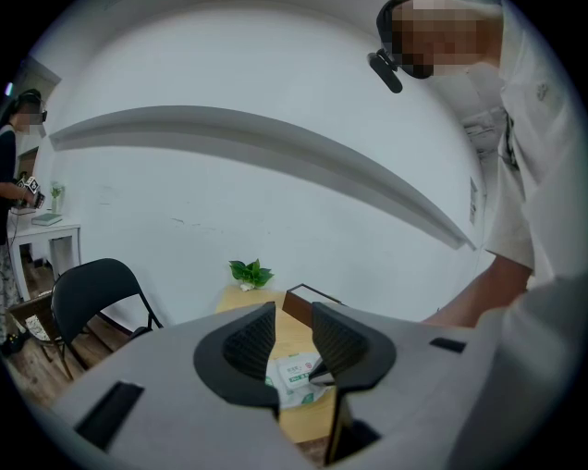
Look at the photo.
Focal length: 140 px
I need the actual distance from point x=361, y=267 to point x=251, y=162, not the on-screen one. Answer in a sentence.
The 3D distance between point x=361, y=267 and point x=251, y=162 comes to 34.2 in.
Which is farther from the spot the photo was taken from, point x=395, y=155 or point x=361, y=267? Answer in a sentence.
Ranking point x=395, y=155 and point x=361, y=267 by depth, the farther comes out as point x=361, y=267.
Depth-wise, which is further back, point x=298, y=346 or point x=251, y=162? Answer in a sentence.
From the camera's viewpoint, the farther of point x=298, y=346 and point x=251, y=162 is point x=251, y=162.
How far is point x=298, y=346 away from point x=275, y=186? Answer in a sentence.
A straight line from point x=298, y=346 to point x=275, y=186 would be 26.2 in long.
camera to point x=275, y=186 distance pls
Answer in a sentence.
Along the camera's viewing axis, point x=275, y=186 is 25.8 in out.
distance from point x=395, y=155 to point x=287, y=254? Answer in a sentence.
The real-world distance between point x=395, y=155 and point x=287, y=254 is approximately 31.7 in.
